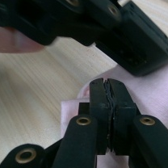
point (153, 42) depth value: 7.0 centimeters
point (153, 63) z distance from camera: 8.0 centimeters
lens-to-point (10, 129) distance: 13.8 centimeters
